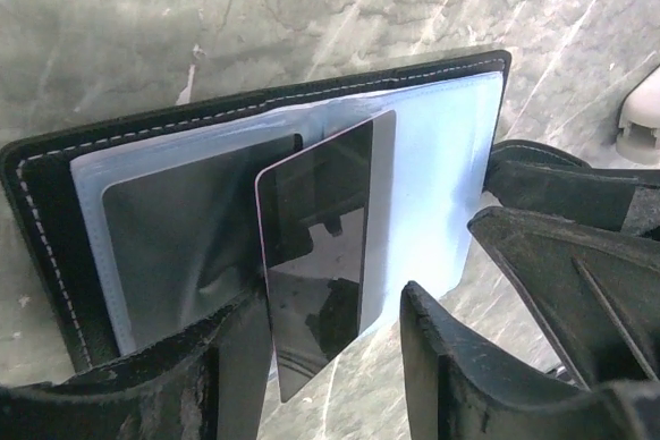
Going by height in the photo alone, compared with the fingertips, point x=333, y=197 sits higher.
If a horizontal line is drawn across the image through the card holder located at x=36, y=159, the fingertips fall below it.
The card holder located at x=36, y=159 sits 8.5 centimeters from the gripper's fingertips.
